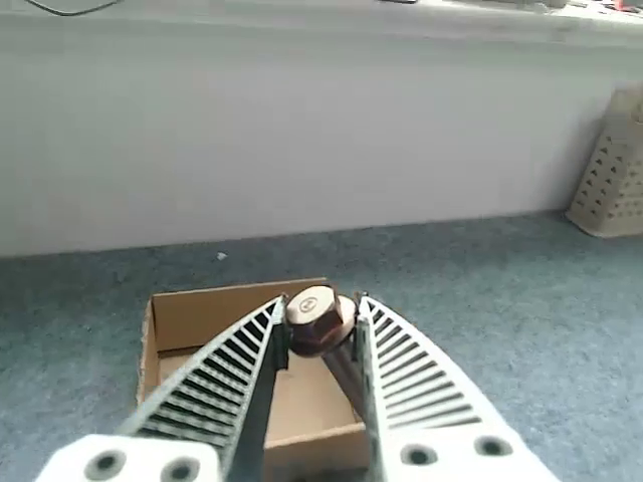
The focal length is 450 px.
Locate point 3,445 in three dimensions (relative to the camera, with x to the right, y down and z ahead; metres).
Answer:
(-0.219, 0.141, 0.310)

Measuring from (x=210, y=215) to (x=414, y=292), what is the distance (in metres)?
0.24

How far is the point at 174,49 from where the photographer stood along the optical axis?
40.6 cm

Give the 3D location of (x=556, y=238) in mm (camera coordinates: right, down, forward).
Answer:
(312, -4, 604)

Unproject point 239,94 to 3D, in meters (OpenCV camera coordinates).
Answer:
(-0.080, -0.143, 0.445)

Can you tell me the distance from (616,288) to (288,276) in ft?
1.23

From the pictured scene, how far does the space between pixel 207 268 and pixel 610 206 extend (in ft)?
1.67

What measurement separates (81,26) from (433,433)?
0.43 meters

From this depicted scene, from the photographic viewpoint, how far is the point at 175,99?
431 mm

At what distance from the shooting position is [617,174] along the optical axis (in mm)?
571

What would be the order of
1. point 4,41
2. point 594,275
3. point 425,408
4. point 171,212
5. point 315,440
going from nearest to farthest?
point 425,408 < point 315,440 < point 4,41 < point 171,212 < point 594,275

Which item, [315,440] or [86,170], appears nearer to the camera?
[315,440]

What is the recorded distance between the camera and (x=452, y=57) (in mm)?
482

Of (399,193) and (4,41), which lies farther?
(399,193)

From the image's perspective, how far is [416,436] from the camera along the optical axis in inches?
3.08

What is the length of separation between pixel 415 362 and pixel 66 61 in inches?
16.41

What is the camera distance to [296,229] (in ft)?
1.82

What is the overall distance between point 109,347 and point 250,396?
343 mm

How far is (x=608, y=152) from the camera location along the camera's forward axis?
0.58 meters

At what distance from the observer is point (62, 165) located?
17.19 inches

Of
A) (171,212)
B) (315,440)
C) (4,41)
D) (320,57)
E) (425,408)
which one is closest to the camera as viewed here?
(425,408)

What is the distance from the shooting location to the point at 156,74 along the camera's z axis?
0.41 m

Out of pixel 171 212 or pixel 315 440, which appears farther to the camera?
pixel 171 212
